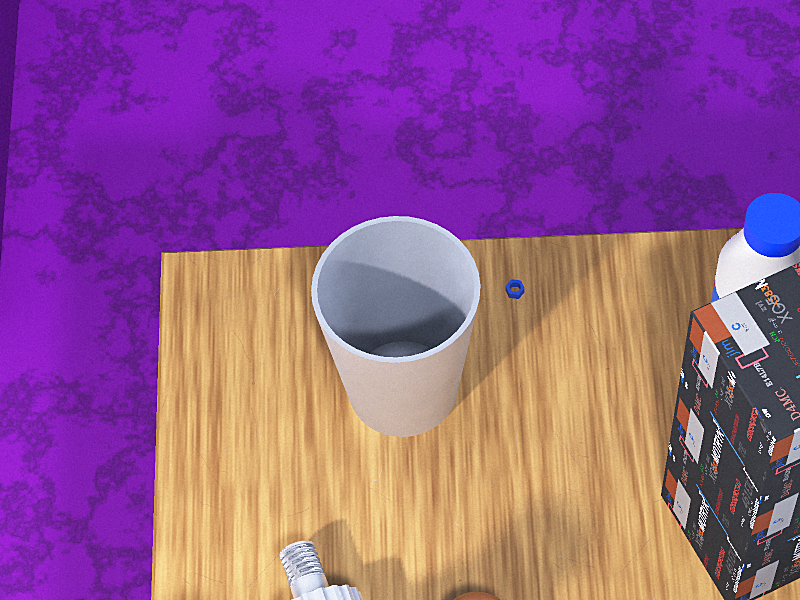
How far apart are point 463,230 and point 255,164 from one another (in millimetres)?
243

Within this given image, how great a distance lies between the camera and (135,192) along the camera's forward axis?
239.1 cm

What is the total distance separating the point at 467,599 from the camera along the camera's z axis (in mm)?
1129

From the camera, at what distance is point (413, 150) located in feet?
7.892

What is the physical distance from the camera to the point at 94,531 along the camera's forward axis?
2193 mm

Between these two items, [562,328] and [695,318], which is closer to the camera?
[695,318]

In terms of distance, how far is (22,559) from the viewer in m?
2.181

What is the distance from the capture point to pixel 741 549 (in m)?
1.096

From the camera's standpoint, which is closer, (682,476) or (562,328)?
(682,476)

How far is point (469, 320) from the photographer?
112.3cm

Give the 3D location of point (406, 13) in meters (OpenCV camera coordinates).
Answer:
(0.007, -0.325, 2.498)

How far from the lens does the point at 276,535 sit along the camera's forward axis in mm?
1189

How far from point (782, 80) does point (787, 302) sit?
1459 millimetres

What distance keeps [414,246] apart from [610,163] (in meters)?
1.244

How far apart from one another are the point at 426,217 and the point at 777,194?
1272 millimetres

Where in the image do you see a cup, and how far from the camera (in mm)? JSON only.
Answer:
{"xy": [398, 313], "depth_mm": 1220}

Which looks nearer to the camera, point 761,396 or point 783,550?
point 761,396

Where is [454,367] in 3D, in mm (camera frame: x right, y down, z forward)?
(29, 35, 1156)
